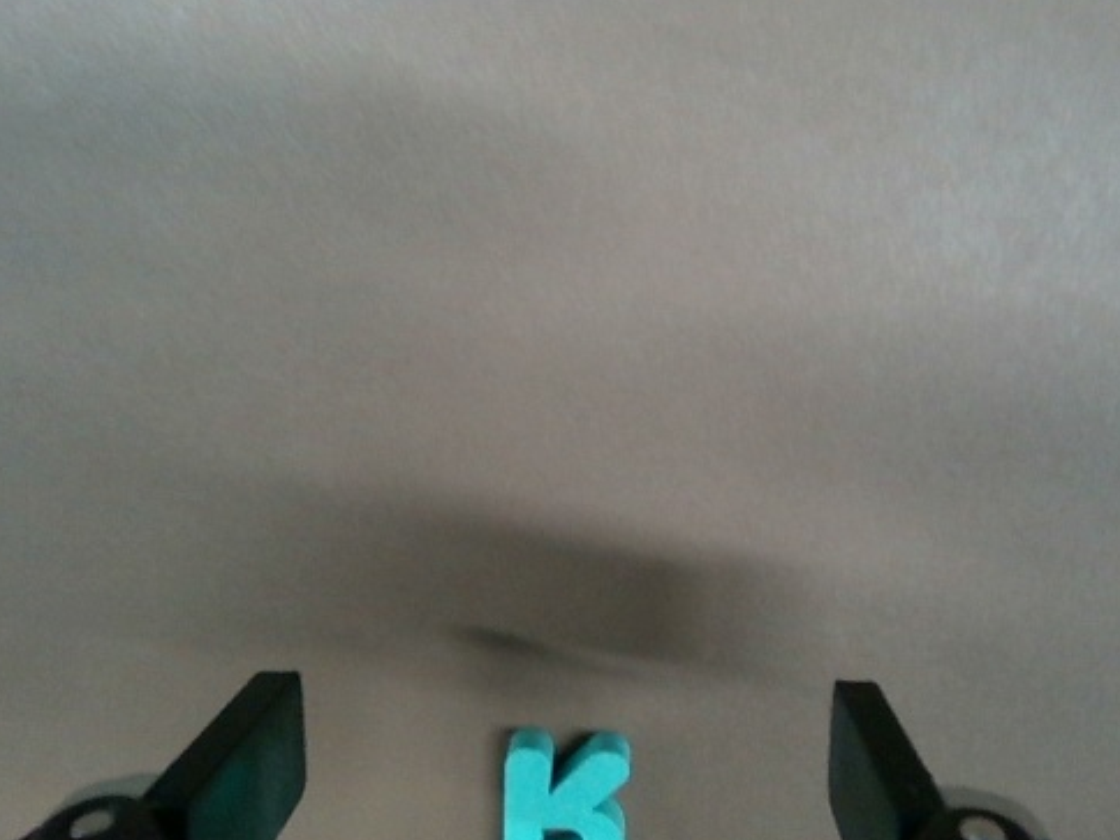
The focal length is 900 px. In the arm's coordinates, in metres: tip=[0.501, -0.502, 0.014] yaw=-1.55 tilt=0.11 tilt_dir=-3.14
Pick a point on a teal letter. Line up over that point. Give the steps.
Teal letter: at (563, 808)
Where the gripper would land: (575, 664)
Offset right in the picture ≈ -0.003 m
Offset up in the picture ≈ -0.028 m
Picture right, in the arm's axes = (cos(yaw), sin(yaw)) = (cos(-1.55), sin(-1.55)) = (0.021, -1.000)
Picture up, in the arm's axes = (-sin(yaw), cos(yaw)) = (1.000, 0.021)
Move = offset right × picture right + offset up × picture up = -0.003 × (0.021, -1.000) + (-0.028) × (1.000, 0.021) = (-0.028, 0.002) m
Goal = tip + move = (0.501, -0.502) + (-0.028, 0.002) = (0.473, -0.500) m
Length of the move = √((-0.028)² + 0.002²) = 0.028 m
Lined up to begin with (within 0.02 m)? 0.028 ≥ 0.02, so no
